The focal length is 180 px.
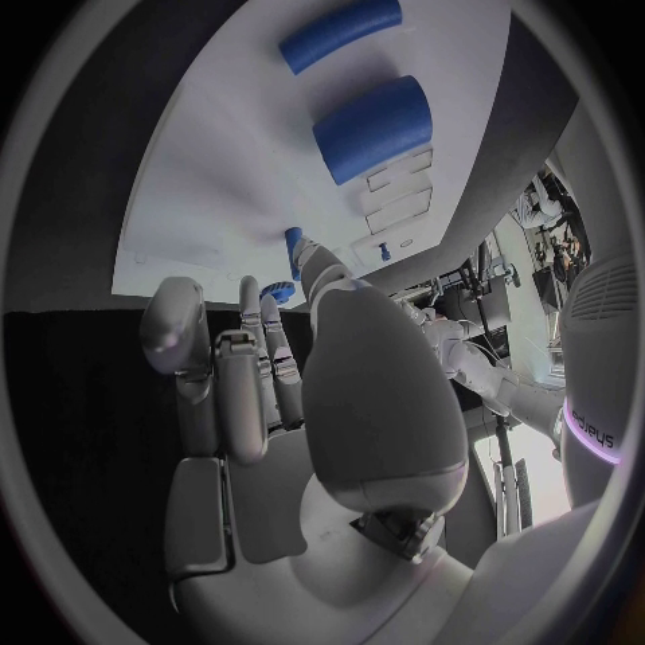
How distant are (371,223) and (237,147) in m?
0.13

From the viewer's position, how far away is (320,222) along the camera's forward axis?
0.17 meters

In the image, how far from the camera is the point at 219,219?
0.411 ft

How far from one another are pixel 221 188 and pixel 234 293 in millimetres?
183

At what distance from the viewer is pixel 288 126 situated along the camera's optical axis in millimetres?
79

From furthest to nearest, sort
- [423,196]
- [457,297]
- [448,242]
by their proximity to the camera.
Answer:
[457,297] > [448,242] > [423,196]

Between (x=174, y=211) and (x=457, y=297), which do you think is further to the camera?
(x=457, y=297)

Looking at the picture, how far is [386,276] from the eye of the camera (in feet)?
1.47

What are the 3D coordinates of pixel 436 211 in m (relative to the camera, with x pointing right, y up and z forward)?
(0.158, 0.120, 0.195)

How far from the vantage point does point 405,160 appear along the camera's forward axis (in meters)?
0.10

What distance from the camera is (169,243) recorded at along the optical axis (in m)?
0.12

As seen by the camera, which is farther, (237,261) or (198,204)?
(237,261)

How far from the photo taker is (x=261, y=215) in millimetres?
140

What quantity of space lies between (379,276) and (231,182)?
1.286 feet

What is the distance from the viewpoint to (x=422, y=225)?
215 mm

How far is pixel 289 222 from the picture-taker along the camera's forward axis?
6.33 inches

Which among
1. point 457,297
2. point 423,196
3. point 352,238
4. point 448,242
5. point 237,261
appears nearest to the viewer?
point 423,196

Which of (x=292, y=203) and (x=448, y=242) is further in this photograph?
(x=448, y=242)

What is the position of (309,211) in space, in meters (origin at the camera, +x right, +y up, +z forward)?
(-0.009, 0.083, 0.155)

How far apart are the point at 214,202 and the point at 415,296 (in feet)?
5.82

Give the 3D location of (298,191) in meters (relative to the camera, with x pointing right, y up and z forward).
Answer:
(-0.016, 0.084, 0.129)

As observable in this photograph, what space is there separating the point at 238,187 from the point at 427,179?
0.496 ft

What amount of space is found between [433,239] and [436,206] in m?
0.12
